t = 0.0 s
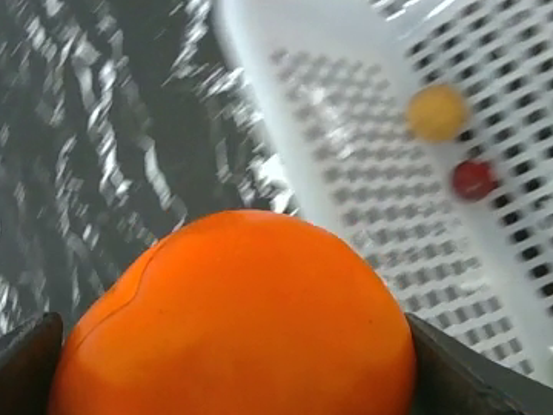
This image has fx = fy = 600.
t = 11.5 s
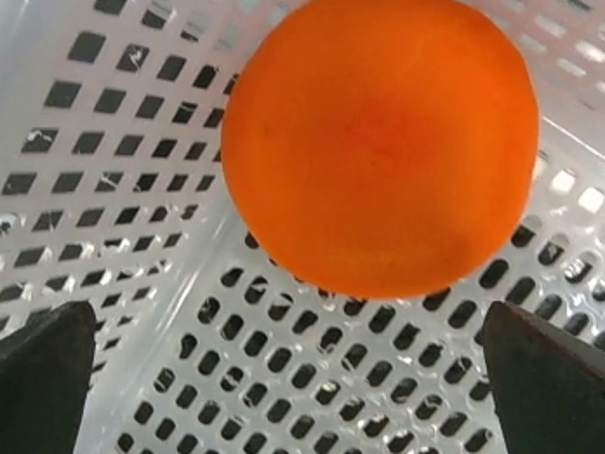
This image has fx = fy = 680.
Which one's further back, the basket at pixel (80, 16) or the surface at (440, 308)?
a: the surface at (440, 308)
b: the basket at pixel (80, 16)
a
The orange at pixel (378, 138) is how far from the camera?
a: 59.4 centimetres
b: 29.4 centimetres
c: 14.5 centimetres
c
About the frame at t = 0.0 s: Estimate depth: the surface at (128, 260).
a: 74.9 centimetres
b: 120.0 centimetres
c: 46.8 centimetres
c
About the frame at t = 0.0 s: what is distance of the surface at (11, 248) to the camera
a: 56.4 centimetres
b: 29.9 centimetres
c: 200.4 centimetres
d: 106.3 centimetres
a
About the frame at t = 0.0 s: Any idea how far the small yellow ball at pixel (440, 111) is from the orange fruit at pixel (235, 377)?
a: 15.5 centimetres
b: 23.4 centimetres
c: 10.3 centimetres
b
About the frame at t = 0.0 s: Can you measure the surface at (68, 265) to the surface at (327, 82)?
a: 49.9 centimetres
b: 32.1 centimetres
b
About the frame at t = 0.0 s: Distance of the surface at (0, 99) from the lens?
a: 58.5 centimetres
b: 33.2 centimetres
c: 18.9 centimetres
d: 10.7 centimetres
a
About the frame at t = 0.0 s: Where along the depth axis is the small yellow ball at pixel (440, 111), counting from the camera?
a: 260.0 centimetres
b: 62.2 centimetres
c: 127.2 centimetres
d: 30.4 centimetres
d
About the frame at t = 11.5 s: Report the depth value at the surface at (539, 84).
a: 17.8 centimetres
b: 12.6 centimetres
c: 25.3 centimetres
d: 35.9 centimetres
a
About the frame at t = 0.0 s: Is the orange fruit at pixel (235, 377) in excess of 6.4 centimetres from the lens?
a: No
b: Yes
b
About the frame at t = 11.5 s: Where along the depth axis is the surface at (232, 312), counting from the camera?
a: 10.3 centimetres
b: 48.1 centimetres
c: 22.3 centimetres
c
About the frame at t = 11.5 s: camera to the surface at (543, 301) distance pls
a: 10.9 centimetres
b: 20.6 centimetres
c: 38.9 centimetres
b
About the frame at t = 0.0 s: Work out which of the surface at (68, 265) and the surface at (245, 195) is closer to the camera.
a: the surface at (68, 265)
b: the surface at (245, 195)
b
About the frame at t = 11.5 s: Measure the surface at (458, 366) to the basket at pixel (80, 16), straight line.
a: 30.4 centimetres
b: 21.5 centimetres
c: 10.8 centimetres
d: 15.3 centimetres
d
